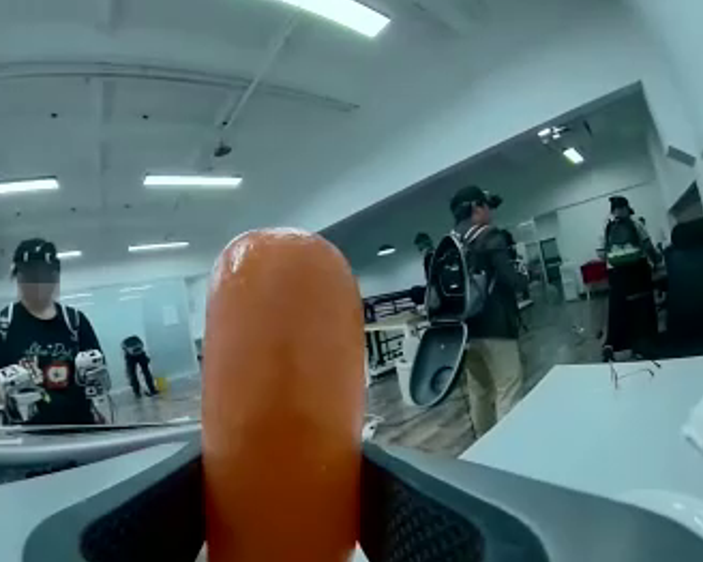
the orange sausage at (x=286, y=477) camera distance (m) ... 0.08
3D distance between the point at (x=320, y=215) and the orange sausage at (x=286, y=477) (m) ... 4.27
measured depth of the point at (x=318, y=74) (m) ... 2.91
